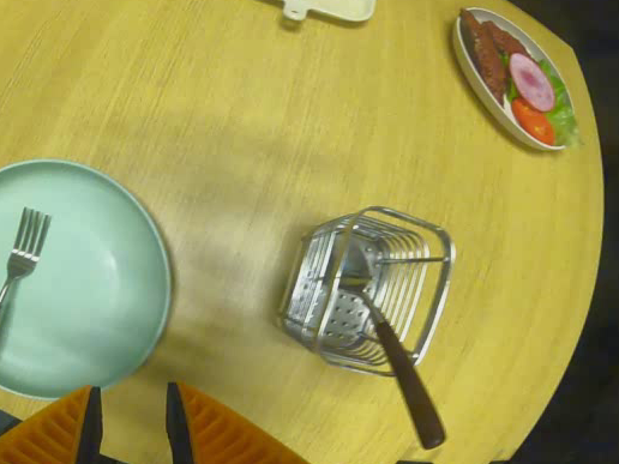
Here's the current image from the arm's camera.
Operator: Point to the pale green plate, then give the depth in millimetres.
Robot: (92, 294), 265 millimeters
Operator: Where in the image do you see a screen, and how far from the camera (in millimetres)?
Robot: No screen visible.
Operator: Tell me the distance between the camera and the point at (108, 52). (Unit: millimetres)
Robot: Approx. 297 millimeters.
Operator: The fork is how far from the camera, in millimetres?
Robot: Approx. 244 millimeters.
